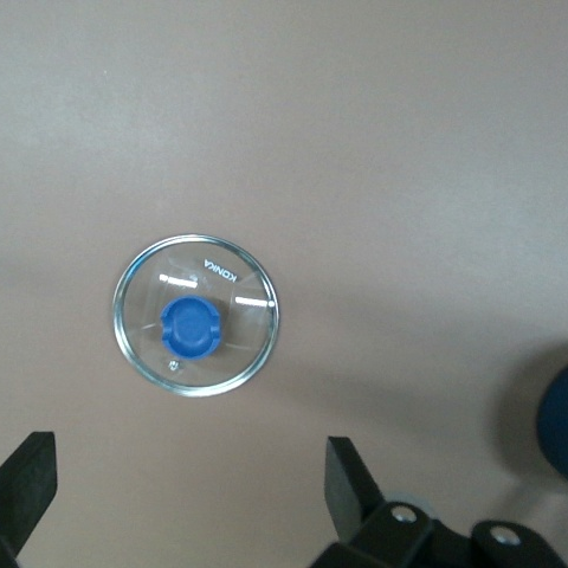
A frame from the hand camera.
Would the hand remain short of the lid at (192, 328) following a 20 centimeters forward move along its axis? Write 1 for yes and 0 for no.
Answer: 1
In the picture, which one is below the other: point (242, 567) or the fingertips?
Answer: point (242, 567)
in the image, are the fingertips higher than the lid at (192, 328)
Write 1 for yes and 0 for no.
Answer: 0
